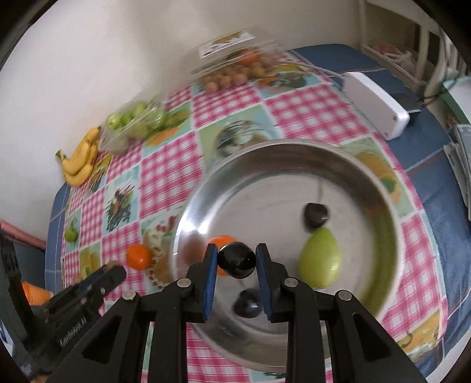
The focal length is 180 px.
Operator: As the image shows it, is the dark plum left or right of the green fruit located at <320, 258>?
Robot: Left
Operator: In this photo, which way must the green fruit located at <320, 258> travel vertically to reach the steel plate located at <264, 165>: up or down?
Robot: Up
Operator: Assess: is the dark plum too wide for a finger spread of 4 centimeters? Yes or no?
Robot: No
